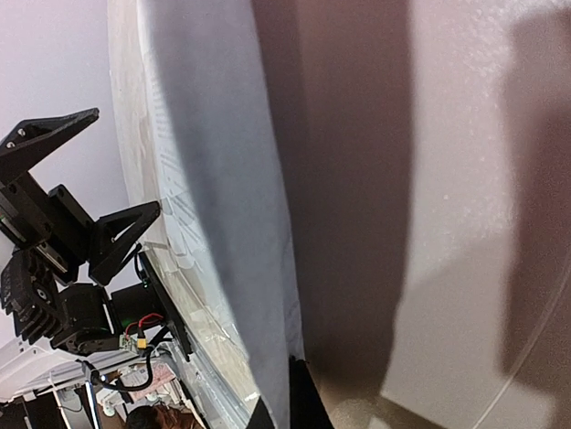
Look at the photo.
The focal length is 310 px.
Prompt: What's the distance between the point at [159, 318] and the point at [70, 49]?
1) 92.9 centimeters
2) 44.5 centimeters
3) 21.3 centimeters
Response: 2)

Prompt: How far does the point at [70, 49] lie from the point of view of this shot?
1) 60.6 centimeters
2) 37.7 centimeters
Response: 2)

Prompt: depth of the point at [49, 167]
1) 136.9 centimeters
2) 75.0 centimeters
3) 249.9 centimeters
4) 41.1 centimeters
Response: 4)

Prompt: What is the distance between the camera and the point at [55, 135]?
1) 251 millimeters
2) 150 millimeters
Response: 2)

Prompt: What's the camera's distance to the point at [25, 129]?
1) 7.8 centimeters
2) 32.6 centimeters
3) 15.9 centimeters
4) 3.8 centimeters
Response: 3)

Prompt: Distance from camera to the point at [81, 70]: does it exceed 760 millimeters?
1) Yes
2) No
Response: 2)

